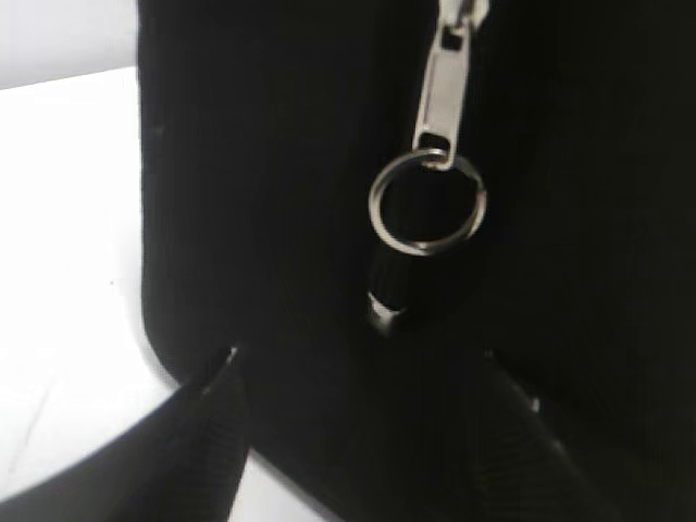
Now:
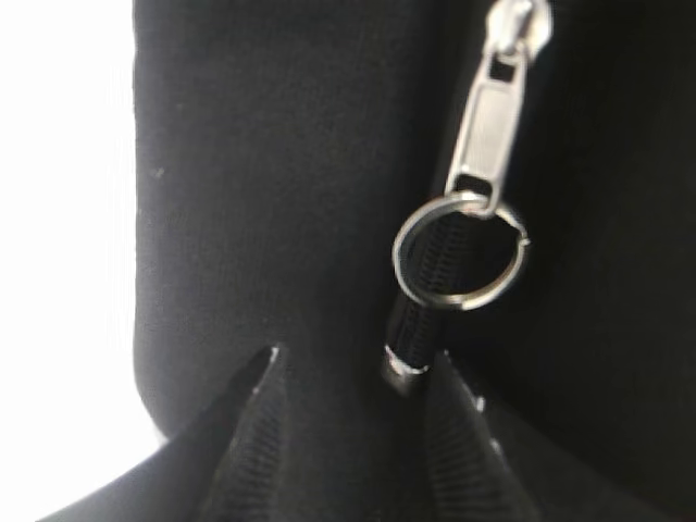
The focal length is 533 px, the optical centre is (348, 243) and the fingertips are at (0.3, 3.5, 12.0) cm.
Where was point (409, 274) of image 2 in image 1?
[386, 224]
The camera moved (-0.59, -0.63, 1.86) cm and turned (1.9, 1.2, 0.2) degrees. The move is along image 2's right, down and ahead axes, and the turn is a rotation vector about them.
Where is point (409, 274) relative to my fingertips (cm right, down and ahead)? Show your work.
In image 1: (386, 224)
Lens distortion: small
With the camera's turn undone = (386, 224) rotated by (-1.9, -1.2, -0.2) degrees = (375, 242)
Parallax in x = 375 - 409 = -34 px
Pixels from centre = 375 - 348 = 27 px
Depth = (focal length × move right - pixels from centre × move ahead) / parallax = (533 × (-0.59) - 27 × 1.86) / (-34) = (-314.47 - 50.22) / (-34) = -364.69 / (-34) = 10.7 cm
Right of the camera = (x - centre x) × depth / focal length = (409 - 348) × 10.7 / 533 = 1.2 cm
Down from the camera = (y - centre y) × depth / focal length = (274 - 243) × 10.7 / 533 = 0.6 cm
From the fingertips = (right, down, depth) - fingertips = (1.2, 0.6, 10.7) - (0.3, 3.5, 12.0) = (0.9, -2.9, -1.3) cm
Would closing now pinch that exact spot? no
